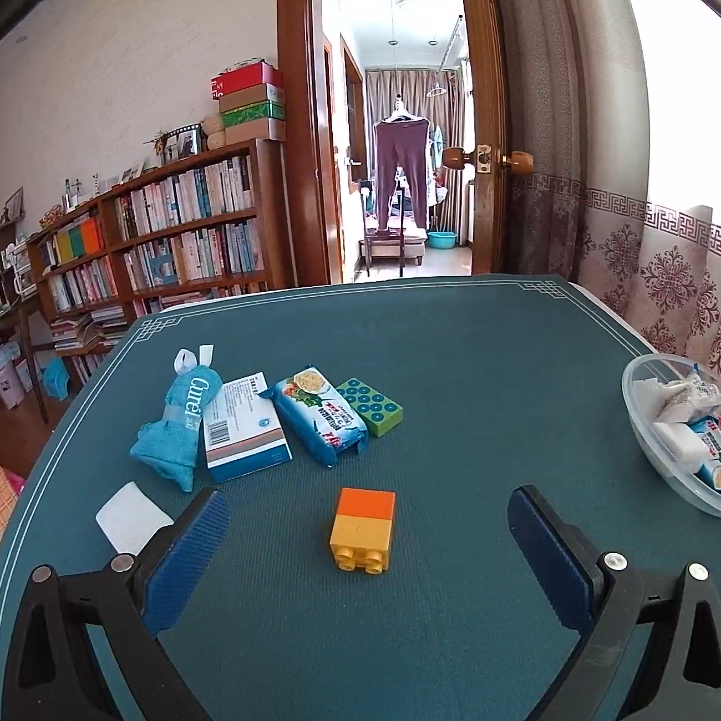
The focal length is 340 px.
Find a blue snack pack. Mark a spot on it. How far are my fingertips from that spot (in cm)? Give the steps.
Where the fingertips would meet: pixel (370, 478), depth ≈ 13.1 cm
Blue snack pack: pixel (321, 419), depth ≈ 25.4 cm
Forward = object depth − fingertip depth = 25.4 − 13.1 = 12.3 cm
Right of the fingertips ≈ -3.6 cm
Down from the fingertips ≈ -1.3 cm
Distance = √(forward² + right² + down²) = √(12.3² + (-3.6)² + (-1.3)²) = 12.9 cm
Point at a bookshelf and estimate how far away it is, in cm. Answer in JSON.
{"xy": [174, 239], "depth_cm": 111.7}
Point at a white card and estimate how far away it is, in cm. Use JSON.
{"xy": [133, 516], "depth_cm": 17.7}
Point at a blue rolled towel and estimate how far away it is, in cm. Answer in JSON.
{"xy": [180, 422], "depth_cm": 23.2}
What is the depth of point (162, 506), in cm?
21.8
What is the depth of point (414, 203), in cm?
231.5
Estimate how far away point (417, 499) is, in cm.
22.5
